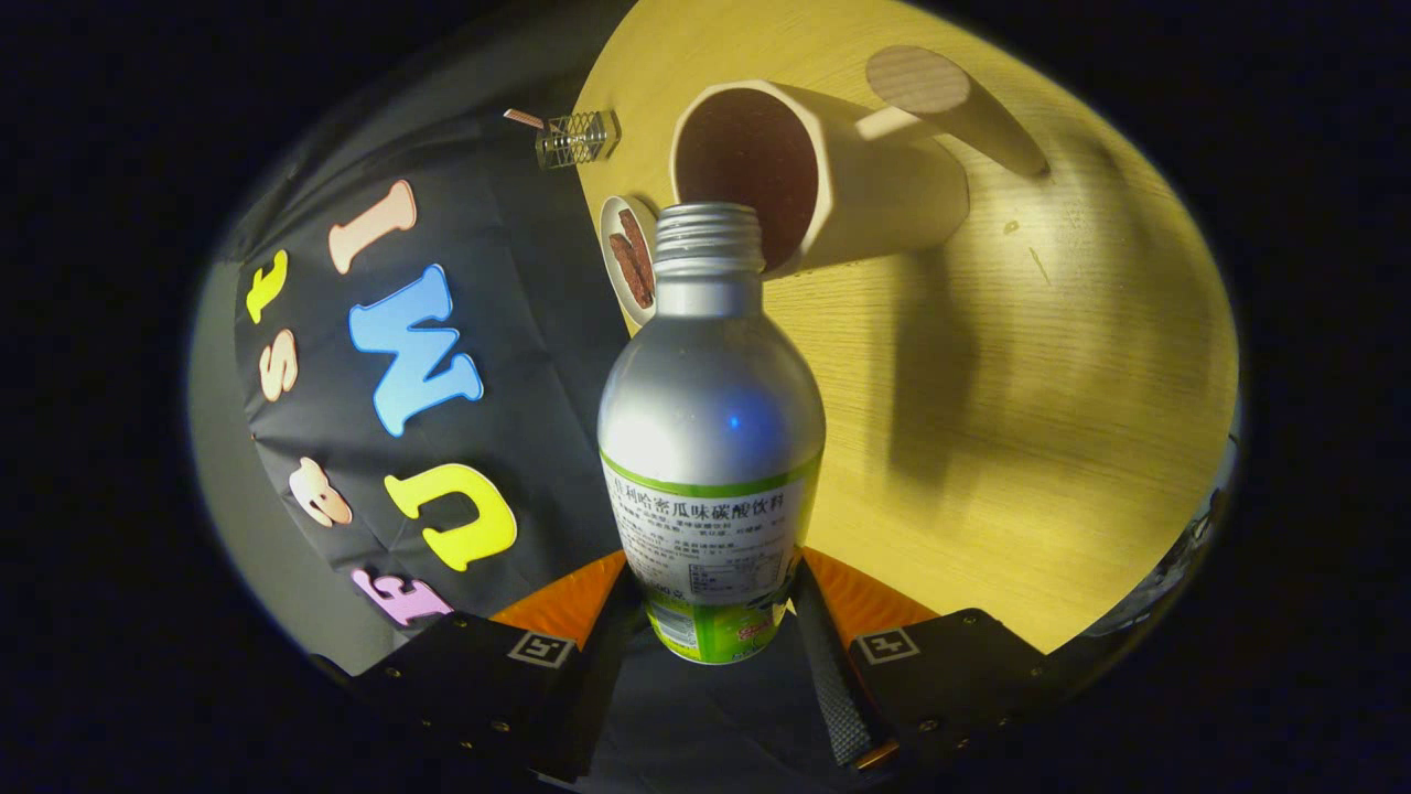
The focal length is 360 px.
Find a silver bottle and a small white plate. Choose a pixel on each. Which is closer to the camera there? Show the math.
Silver bottle: at (712, 404), depth ≈ 7.6 cm
Small white plate: at (620, 202), depth ≈ 37.6 cm
Depths: 7.6 < 37.6
Answer: silver bottle
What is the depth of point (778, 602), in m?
0.12
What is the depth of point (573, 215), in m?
0.63
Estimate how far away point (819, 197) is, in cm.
8.4
